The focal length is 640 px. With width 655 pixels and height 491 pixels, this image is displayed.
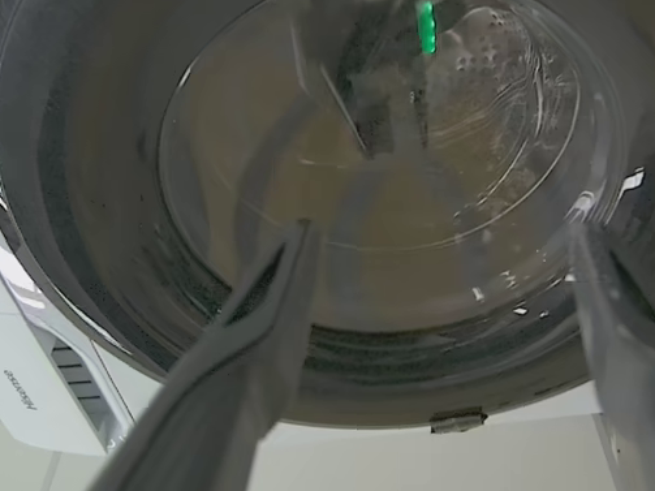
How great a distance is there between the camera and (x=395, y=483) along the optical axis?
138.7 centimetres

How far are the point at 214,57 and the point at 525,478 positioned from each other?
1.274m

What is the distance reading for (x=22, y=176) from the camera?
14.76 inches

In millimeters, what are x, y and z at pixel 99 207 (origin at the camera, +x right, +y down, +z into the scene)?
(-132, -23, 404)

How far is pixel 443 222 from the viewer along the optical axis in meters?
0.502

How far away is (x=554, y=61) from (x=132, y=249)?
296mm

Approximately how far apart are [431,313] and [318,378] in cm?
10.6

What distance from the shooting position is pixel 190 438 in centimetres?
8.2

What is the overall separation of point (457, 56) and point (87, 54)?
0.702 ft

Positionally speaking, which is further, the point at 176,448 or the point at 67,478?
the point at 67,478

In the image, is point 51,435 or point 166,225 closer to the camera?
point 166,225

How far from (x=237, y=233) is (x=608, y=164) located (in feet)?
0.870

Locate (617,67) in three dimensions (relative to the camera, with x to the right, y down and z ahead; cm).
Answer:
(16.2, -10.1, 33.8)

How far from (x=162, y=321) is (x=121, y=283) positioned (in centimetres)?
4.5

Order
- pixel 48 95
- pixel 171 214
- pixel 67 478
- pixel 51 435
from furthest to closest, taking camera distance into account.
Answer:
1. pixel 67 478
2. pixel 51 435
3. pixel 171 214
4. pixel 48 95

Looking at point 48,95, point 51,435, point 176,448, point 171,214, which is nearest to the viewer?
point 176,448

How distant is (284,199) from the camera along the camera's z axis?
18.59 inches

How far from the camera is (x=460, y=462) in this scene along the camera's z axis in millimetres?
1407

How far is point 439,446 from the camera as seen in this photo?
142.9 cm

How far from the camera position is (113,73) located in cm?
34.0

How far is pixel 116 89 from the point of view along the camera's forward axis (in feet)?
1.139

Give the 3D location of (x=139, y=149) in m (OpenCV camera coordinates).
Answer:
(-0.105, -0.055, 0.382)

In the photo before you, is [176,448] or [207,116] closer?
[176,448]
